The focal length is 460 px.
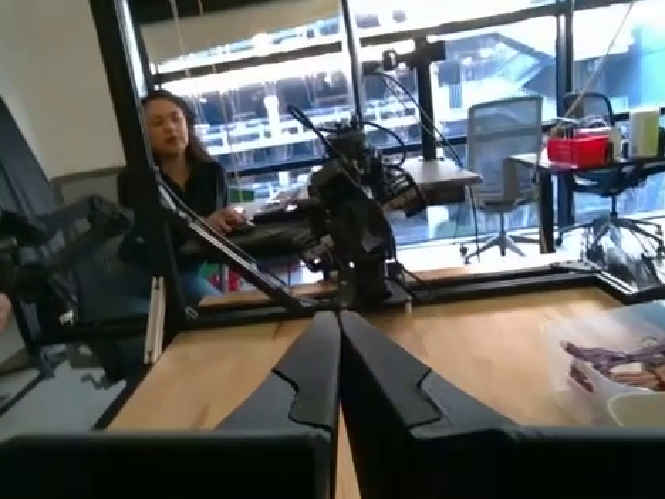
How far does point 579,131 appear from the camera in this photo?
2386 millimetres

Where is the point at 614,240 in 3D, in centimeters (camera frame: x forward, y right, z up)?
(313.9, 183.5, 5.6)

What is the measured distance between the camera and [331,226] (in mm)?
619

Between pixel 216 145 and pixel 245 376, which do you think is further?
pixel 216 145

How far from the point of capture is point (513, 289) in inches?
31.76

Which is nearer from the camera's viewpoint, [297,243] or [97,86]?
[297,243]

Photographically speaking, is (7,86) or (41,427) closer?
(41,427)

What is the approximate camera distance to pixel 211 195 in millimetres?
1669

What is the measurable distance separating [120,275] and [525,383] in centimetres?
138.4

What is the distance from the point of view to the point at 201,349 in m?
0.75

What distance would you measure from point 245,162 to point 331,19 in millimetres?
1271

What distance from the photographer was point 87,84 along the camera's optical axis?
3174mm

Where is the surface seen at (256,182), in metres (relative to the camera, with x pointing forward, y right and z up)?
(3.784, -0.635, 0.553)

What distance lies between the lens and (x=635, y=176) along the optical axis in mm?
3198

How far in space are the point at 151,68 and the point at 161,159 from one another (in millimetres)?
2366

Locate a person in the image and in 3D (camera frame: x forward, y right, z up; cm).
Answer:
[178, 142], at (162.1, -55.7, 38.4)

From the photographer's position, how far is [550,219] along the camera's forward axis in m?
2.74

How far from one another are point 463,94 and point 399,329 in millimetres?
3357
